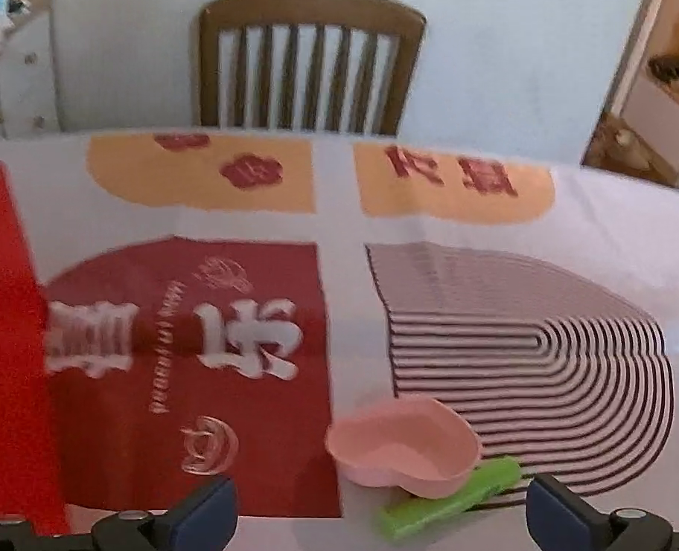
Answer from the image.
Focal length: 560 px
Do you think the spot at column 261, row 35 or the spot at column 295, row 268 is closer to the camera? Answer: the spot at column 295, row 268
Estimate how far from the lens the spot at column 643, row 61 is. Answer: 256.2 centimetres
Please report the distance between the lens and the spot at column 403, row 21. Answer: 102.5 centimetres
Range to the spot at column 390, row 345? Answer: 33.5 centimetres
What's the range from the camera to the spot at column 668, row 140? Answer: 236.1 centimetres
